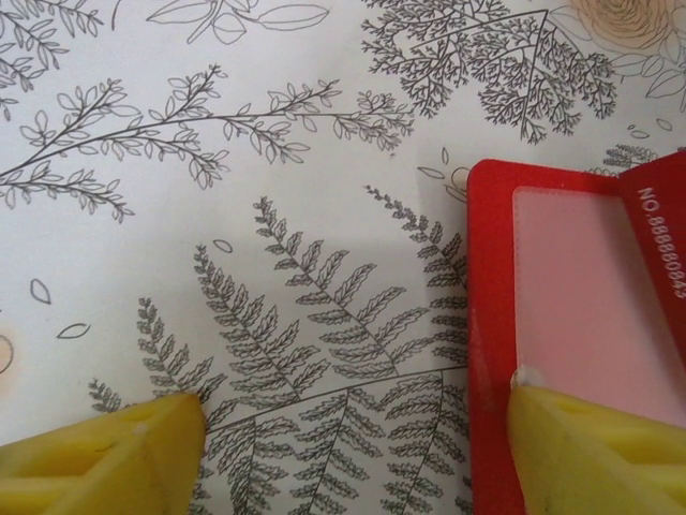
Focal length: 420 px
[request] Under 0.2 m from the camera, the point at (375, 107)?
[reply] Yes.
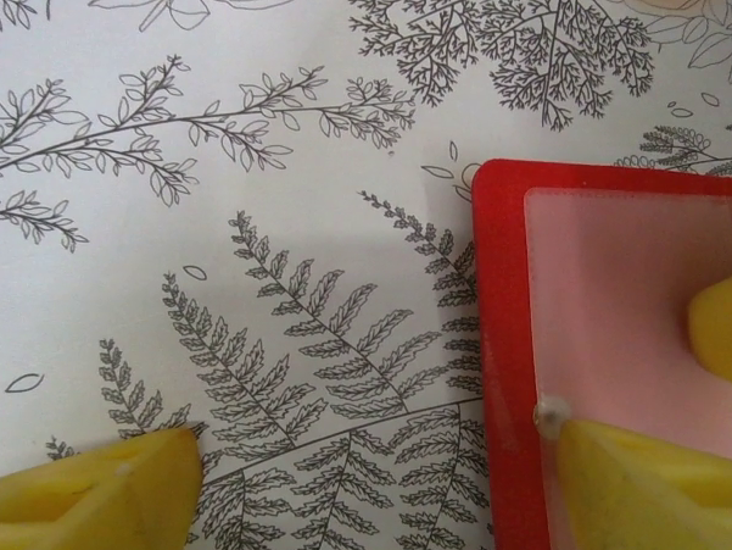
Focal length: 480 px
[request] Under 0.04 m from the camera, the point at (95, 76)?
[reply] No.
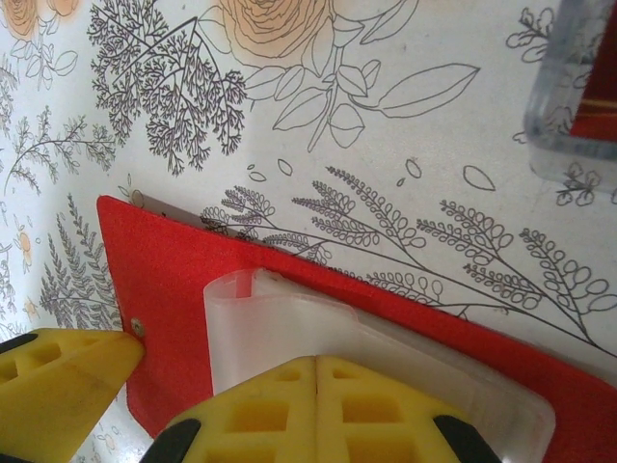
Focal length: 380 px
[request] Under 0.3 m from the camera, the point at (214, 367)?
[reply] Yes.
